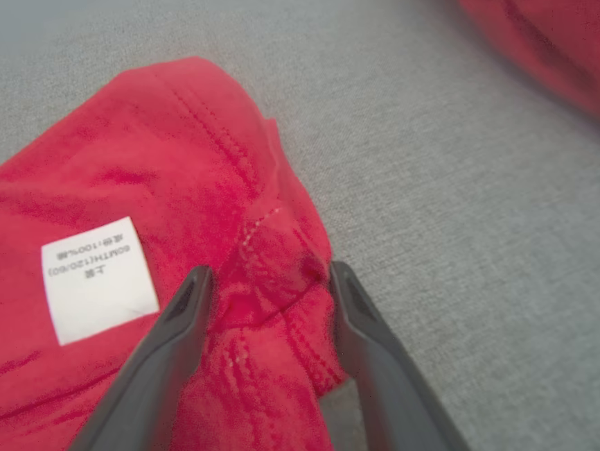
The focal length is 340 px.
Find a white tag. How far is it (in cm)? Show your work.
Pixel: (98, 277)
Opposite edges: (46, 297), (146, 263)
Size in the image = √((146 − 46)² + (297 − 263)²) = 106 px
True size ≈ 2.9 cm
Distance = focal length × true size / size in the image = 340 × 2.9 / 106 = 9.3 cm
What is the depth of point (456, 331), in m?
0.088
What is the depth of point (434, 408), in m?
0.063
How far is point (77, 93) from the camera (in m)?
0.171
